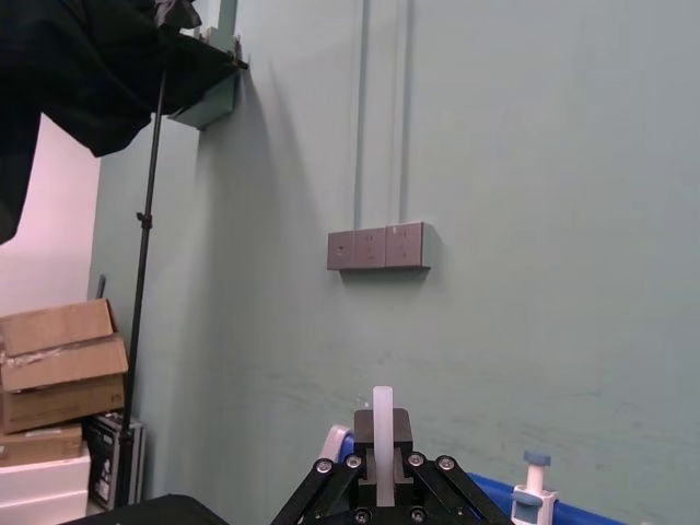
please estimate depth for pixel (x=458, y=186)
32.3 inches
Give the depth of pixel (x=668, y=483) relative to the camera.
22.1 inches
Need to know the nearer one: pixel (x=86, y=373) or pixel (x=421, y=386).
pixel (x=421, y=386)
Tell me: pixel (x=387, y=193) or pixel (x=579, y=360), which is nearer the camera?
pixel (x=579, y=360)
